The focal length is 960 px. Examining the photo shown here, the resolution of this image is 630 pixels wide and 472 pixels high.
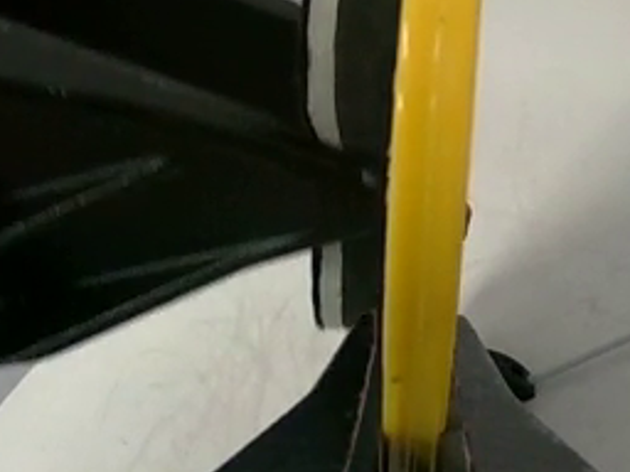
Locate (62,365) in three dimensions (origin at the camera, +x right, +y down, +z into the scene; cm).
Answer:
(-20.3, 10.5, 80.7)

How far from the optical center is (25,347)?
0.180 m

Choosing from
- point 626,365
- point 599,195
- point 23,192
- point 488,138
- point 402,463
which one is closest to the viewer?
point 402,463

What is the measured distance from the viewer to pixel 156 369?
69.7 cm

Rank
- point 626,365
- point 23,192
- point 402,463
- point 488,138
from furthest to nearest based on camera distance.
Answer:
point 488,138 > point 626,365 > point 23,192 > point 402,463

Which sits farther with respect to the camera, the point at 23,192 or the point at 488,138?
the point at 488,138

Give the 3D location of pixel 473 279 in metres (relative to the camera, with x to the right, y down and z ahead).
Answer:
(0.088, 0.024, 0.525)

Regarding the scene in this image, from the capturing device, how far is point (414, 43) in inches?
3.32

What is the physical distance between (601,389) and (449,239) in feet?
1.146

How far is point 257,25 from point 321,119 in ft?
0.113

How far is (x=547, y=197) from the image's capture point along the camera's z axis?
1.728ft

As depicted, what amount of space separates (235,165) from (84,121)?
0.081ft

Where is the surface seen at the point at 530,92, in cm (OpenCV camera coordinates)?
(13.9, -9.3, 60.5)

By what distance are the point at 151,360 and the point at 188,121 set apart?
572 millimetres

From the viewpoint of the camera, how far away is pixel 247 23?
186 millimetres

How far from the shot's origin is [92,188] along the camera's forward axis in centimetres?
16.7

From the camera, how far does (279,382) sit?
587 millimetres

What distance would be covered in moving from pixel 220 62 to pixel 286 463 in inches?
4.61

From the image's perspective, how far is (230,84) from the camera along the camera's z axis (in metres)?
0.193

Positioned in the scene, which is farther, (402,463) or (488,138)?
(488,138)

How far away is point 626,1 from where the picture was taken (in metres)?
0.601

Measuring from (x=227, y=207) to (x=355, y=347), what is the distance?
52 millimetres
